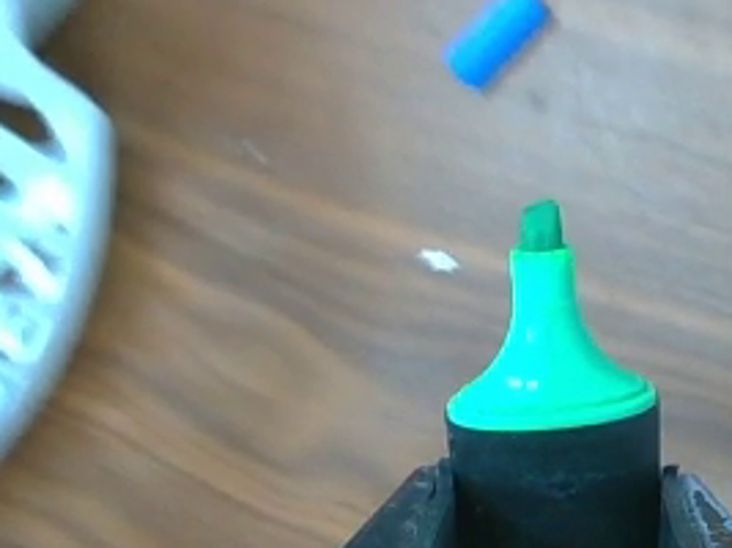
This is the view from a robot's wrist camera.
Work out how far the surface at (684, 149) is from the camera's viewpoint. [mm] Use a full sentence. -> The distance between the camera and the surface at (684, 149) comes out to 285 millimeters.
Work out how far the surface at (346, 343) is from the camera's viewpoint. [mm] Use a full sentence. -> The distance between the camera and the surface at (346, 343) comes out to 333 millimeters.
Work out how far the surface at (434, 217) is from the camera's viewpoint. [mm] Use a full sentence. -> The distance between the camera and the surface at (434, 217) comes out to 321 millimeters.
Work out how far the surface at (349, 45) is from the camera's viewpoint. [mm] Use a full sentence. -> The distance between the camera and the surface at (349, 45) comes out to 339 millimeters.
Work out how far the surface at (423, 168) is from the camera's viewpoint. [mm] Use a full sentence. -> The distance between the camera and the surface at (423, 168) comes out to 324 millimeters.
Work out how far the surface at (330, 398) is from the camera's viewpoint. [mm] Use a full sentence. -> The distance between the camera and the surface at (330, 398) comes out to 335 millimeters.
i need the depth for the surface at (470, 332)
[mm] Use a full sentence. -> From the lens, the surface at (470, 332) is about 313 millimeters away.
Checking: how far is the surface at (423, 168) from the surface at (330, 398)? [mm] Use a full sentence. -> A straight line from the surface at (423, 168) to the surface at (330, 398) would be 75 millimeters long.
